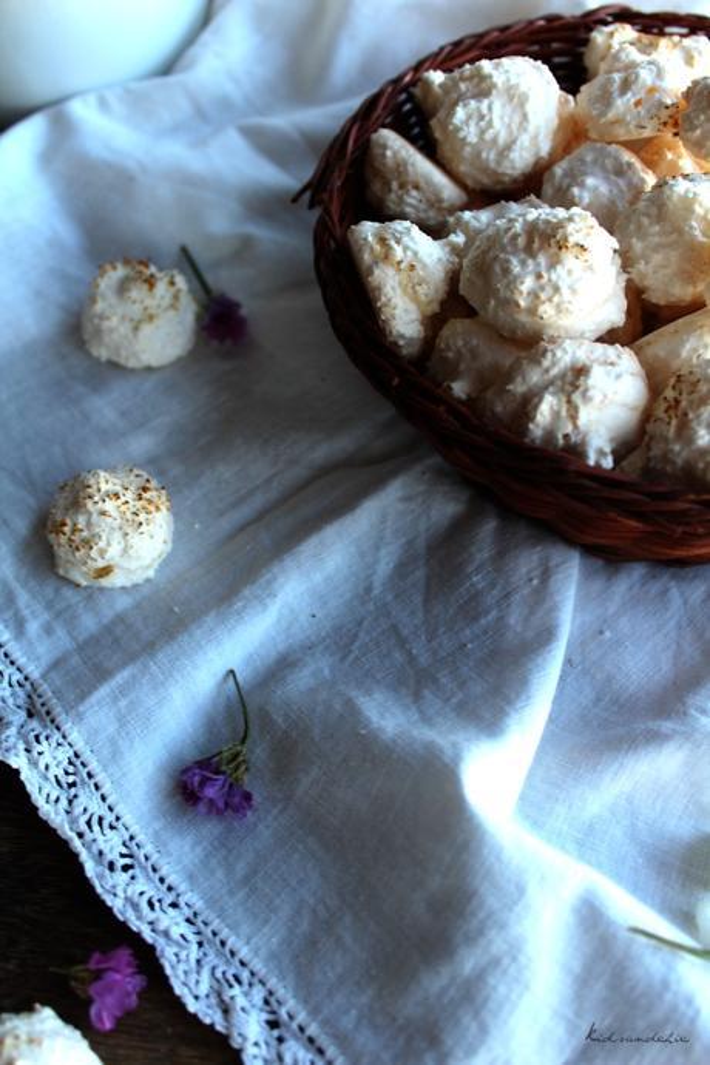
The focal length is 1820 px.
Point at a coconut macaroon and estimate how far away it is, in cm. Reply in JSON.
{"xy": [573, 400], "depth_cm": 49.4}
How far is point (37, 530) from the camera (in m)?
0.552
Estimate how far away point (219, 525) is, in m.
0.557
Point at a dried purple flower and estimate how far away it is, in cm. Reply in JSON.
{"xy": [221, 775], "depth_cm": 50.1}
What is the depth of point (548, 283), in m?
0.498
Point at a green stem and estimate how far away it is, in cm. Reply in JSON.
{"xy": [243, 707], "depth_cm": 51.5}
